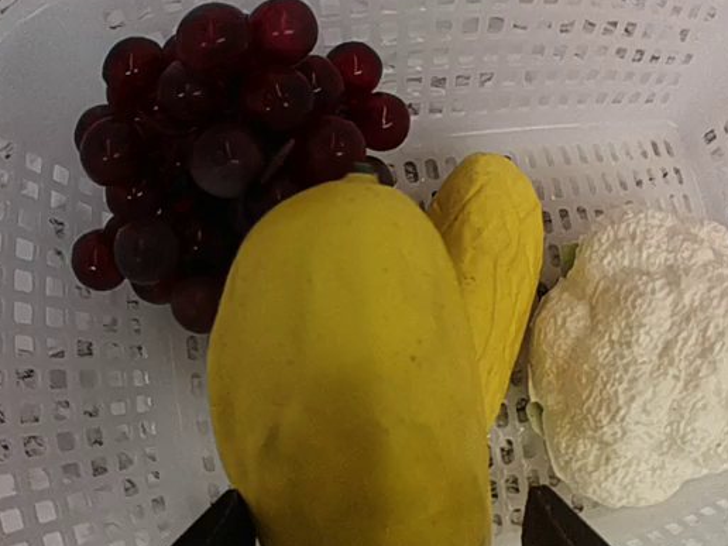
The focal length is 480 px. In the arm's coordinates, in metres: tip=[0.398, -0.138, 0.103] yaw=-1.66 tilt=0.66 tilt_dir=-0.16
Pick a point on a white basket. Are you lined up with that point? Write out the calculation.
White basket: at (642, 62)
Spot straight below the gripper: (387, 514)
Error right in the image ≈ 0.127 m
Error up in the image ≈ 0.165 m
Image right, in the arm's axes = (cos(yaw), sin(yaw)) = (cos(-1.66), sin(-1.66)) = (-0.089, -0.996)
Image up, in the arm's axes = (-sin(yaw), cos(yaw)) = (0.996, -0.089)
Move = error right · image right + error up · image up = 0.127 · (-0.089, -0.996) + 0.165 · (0.996, -0.089) = (0.153, -0.141) m
Target = tip + move = (0.398, -0.138) + (0.153, -0.141) = (0.551, -0.279) m
Length of the move = √(0.153² + (-0.141)²) = 0.208 m
Lined up (within 0.02 m)? 0.208 ≥ 0.02, so no
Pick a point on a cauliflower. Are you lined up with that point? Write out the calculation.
Cauliflower: at (658, 347)
Spot straight below the gripper: (387, 514)
Error right in the image ≈ 0.087 m
Error up in the image ≈ 0.035 m
Image right, in the arm's axes = (cos(yaw), sin(yaw)) = (cos(-1.66), sin(-1.66)) = (-0.089, -0.996)
Image up, in the arm's axes = (-sin(yaw), cos(yaw)) = (0.996, -0.089)
Move = error right · image right + error up · image up = 0.087 · (-0.089, -0.996) + 0.035 · (0.996, -0.089) = (0.027, -0.090) m
Target = tip + move = (0.398, -0.138) + (0.027, -0.090) = (0.425, -0.228) m
Length of the move = √(0.027² + (-0.090)²) = 0.094 m
Lined up (within 0.02 m)? 0.094 ≥ 0.02, so no
